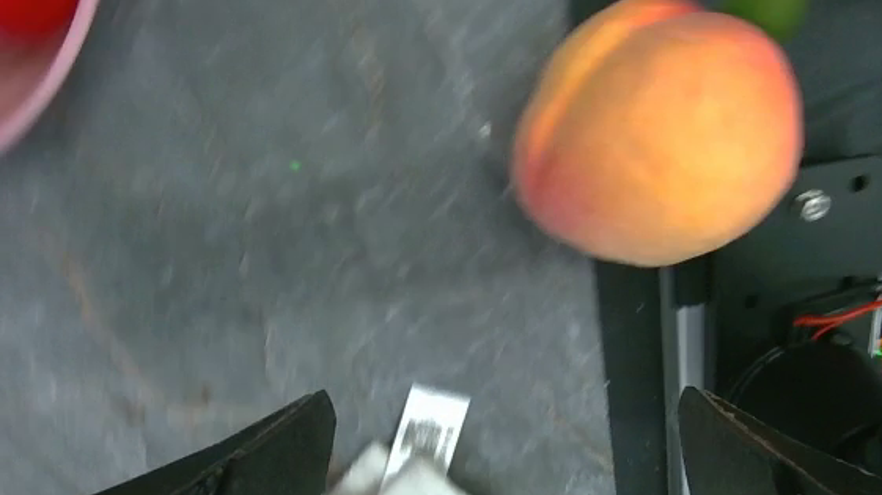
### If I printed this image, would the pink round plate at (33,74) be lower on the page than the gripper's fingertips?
No.

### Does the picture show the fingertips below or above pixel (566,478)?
Above.

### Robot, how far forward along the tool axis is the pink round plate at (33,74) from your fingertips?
72 millimetres.

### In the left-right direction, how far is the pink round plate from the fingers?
123 millimetres left.

